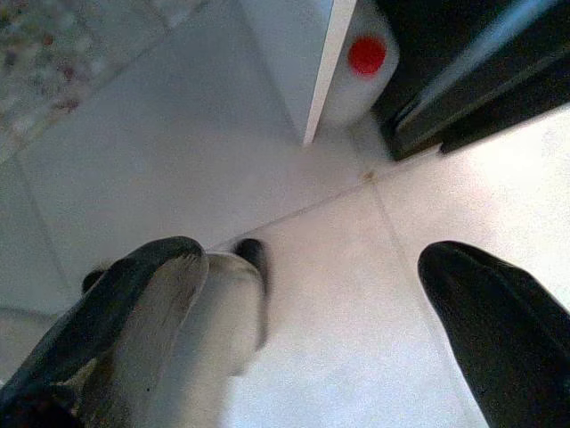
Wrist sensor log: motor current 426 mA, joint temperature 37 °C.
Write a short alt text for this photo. A blurry view down at a pale tiled floor, with dark gripper fingers in the foreground and a white container near the top.
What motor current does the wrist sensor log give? The log gives a motor current of 426 mA.
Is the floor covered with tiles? Yes, the floor is laid with pale tiles.
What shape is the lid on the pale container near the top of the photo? Round
distance from the point at (503, 365) to the red cap at pixel (364, 58)? Reply in plain English. Roughly 38 cm in a straight line.
